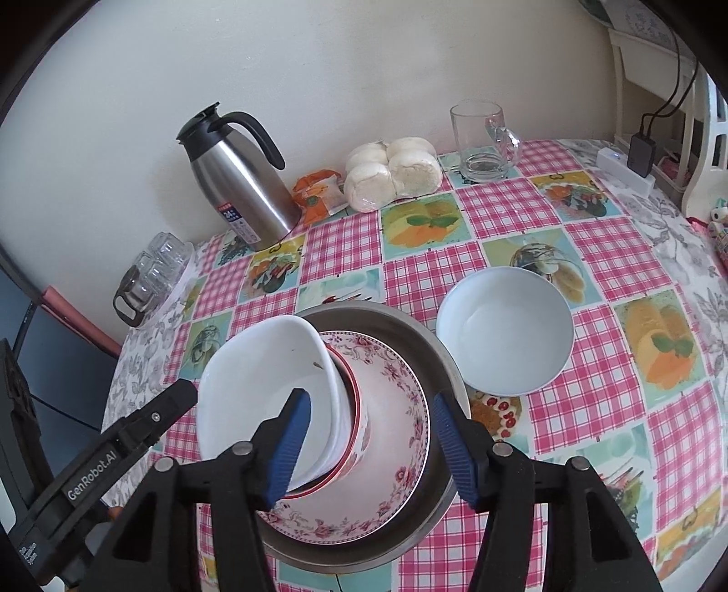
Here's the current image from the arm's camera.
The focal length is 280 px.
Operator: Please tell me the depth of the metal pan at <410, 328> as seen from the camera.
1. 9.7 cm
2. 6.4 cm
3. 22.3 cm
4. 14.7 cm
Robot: 3. 22.3 cm
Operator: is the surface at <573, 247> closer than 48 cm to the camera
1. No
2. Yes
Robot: 2. Yes
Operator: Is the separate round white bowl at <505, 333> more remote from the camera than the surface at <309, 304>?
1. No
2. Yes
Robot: 1. No
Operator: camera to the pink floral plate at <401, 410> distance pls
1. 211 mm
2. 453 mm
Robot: 1. 211 mm
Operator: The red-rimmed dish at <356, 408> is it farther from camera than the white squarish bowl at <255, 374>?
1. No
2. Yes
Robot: 1. No
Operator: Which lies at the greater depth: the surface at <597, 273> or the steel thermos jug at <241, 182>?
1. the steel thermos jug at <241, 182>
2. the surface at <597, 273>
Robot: 1. the steel thermos jug at <241, 182>
